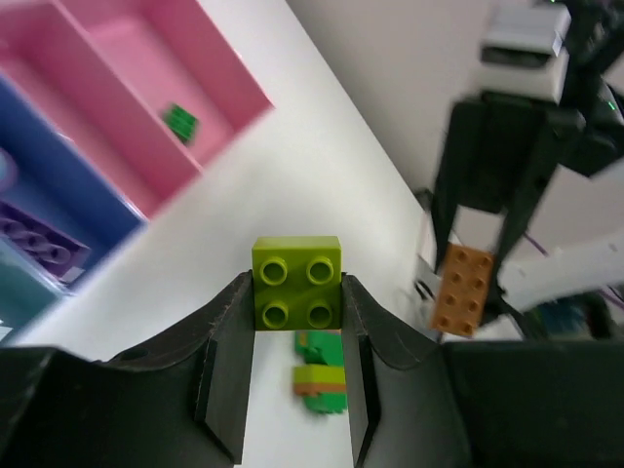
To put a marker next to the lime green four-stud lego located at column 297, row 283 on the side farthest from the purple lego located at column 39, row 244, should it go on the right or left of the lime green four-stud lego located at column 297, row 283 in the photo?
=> right
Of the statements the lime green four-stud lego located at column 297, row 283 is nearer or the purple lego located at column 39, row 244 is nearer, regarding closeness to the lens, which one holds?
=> the lime green four-stud lego is nearer
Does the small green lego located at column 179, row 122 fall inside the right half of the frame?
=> no
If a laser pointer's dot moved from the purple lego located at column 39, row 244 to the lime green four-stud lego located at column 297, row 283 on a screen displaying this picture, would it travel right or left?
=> right
